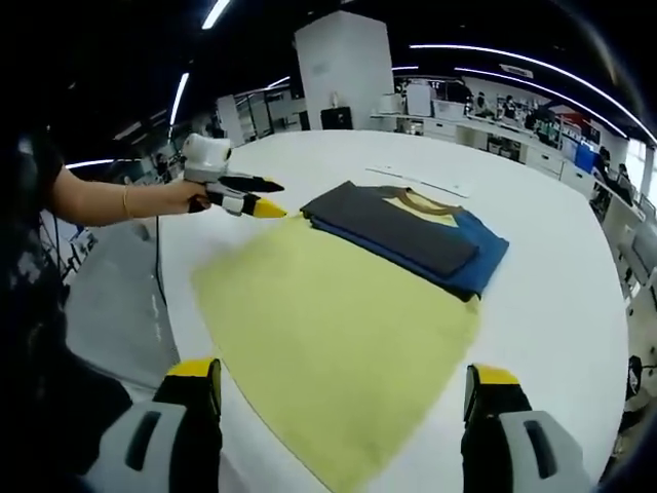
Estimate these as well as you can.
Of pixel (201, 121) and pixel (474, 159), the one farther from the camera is pixel (201, 121).
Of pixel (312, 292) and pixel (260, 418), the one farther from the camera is pixel (312, 292).
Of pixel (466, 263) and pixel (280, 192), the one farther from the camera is pixel (280, 192).
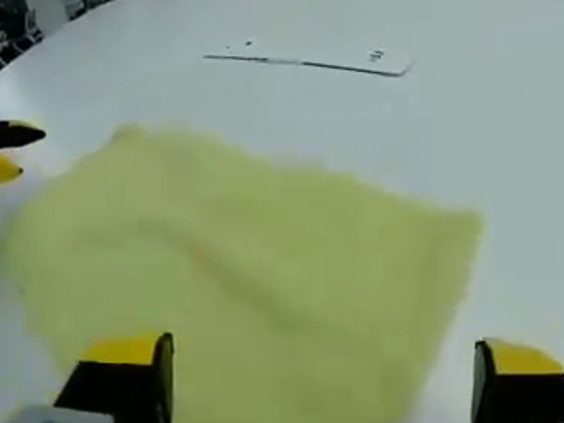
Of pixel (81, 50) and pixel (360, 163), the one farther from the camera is pixel (81, 50).
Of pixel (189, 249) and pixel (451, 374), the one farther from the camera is pixel (189, 249).
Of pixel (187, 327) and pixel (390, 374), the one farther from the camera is pixel (187, 327).
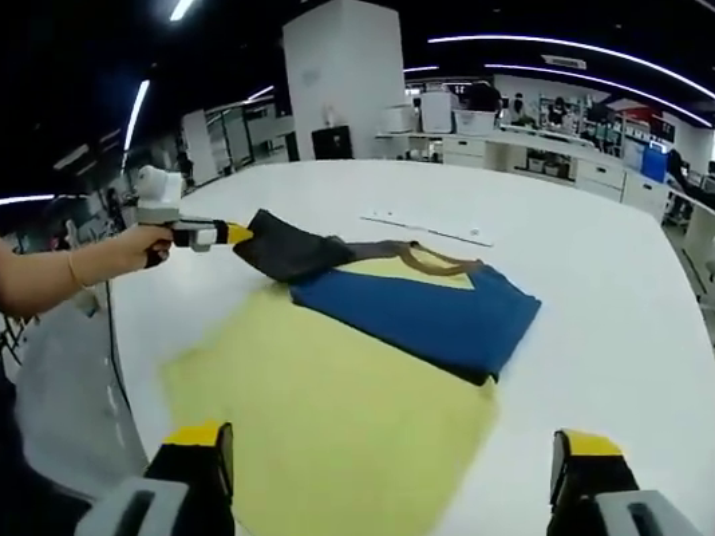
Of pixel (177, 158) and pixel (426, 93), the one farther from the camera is pixel (177, 158).
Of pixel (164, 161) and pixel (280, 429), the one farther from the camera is pixel (164, 161).
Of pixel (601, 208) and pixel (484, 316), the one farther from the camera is pixel (601, 208).
